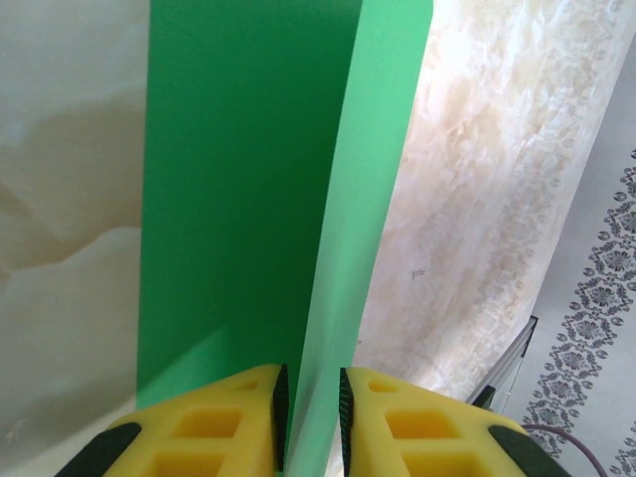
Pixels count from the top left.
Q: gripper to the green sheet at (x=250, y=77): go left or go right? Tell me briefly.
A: From what I can see, left.
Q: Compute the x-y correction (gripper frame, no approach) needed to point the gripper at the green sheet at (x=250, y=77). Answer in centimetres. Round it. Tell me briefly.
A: Shift 1 centimetre left and 7 centimetres up.
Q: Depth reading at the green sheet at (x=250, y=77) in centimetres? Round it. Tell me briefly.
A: Its depth is about 8 centimetres.
